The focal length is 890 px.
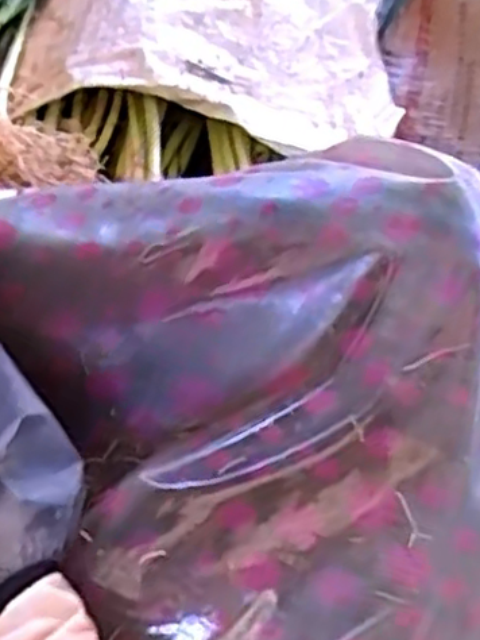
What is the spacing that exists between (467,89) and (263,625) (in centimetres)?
71.5

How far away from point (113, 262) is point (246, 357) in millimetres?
72

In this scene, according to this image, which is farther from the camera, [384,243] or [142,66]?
[142,66]

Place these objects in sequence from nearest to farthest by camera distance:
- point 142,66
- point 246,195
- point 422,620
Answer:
point 422,620 < point 246,195 < point 142,66

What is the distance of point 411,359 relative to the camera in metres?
0.356

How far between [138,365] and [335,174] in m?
0.120

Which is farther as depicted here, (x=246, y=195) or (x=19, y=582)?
(x=246, y=195)

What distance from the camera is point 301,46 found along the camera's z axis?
83.6cm

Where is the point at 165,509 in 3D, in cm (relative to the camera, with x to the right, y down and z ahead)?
(-3.1, 7.5, 36.0)

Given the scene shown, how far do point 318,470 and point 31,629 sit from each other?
123 mm

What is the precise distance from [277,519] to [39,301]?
0.143 meters

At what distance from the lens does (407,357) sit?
0.356 meters

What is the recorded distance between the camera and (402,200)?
1.208 ft

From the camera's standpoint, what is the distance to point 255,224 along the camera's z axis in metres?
0.377

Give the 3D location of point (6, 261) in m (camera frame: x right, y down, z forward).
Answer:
(-0.110, -0.028, 0.408)

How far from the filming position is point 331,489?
0.349 meters

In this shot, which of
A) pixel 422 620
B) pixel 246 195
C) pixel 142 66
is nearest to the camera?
pixel 422 620

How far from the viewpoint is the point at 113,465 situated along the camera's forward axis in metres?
0.395

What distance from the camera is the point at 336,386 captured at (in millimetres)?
353

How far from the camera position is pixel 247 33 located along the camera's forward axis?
2.617 feet

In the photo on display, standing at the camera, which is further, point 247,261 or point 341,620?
point 247,261

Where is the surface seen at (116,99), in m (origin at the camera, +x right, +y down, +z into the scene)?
(-0.104, -0.185, 0.727)

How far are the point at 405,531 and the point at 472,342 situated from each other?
0.251 ft
